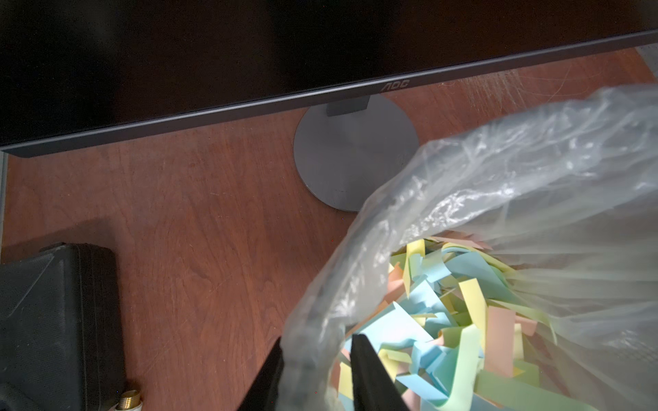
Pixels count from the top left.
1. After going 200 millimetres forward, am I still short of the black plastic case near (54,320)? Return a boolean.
false
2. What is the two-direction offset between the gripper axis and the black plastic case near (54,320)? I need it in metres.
left 0.289 metres; down 0.123 metres
